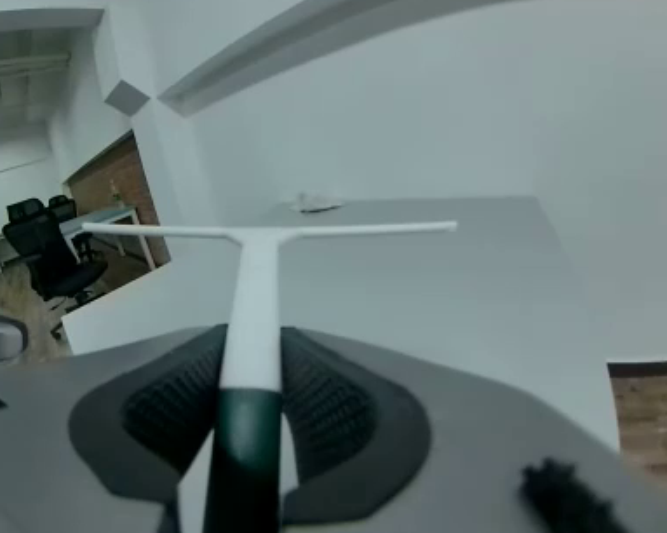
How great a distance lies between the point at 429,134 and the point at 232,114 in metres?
0.89

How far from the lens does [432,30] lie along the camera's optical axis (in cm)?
60.3

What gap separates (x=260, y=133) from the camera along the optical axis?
3.446 ft

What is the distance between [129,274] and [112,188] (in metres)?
1.00

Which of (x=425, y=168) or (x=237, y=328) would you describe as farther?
(x=425, y=168)

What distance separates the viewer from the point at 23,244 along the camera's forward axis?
3.629 ft

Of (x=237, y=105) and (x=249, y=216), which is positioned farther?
(x=249, y=216)

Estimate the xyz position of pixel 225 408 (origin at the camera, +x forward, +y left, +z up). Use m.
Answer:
(0.089, 0.035, -0.053)

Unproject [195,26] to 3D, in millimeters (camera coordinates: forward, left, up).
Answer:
(720, 540, 1021)

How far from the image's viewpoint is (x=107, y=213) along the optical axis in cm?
196.9

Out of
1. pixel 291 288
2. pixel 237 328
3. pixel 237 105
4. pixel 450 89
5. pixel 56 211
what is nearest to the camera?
pixel 237 328

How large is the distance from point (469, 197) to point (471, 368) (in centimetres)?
66.8

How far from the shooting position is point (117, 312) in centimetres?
51.1

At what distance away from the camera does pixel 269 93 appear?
921mm

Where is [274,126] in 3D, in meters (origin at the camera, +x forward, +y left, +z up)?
(1.001, 0.233, 0.596)

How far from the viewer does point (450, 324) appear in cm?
41.0

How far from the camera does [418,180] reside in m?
0.89

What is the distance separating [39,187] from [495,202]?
662.8 centimetres

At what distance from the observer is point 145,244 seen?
2234 millimetres

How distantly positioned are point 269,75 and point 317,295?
92.6 centimetres

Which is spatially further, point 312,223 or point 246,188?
point 246,188

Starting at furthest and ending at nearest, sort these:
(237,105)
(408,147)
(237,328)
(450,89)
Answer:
(237,105) > (408,147) > (450,89) > (237,328)

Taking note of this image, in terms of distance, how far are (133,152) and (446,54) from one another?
235.2 cm
